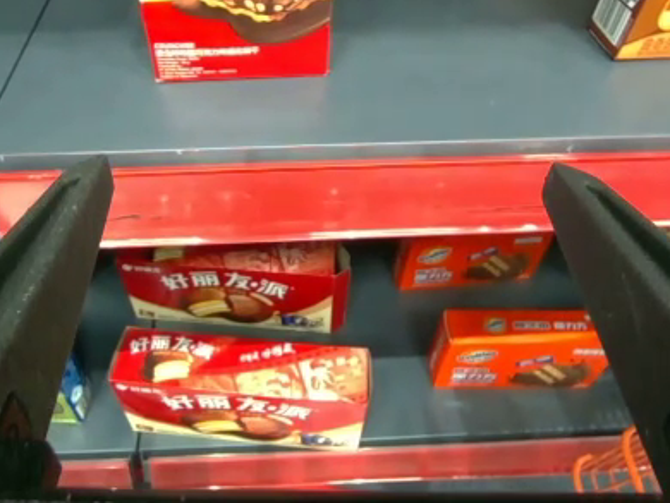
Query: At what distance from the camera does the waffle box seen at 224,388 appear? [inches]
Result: About 19 in
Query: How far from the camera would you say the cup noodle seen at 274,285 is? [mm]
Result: About 579 mm
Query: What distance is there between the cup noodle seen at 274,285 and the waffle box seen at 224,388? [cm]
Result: About 13 cm
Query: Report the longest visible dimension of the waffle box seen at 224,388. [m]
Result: About 0.22 m
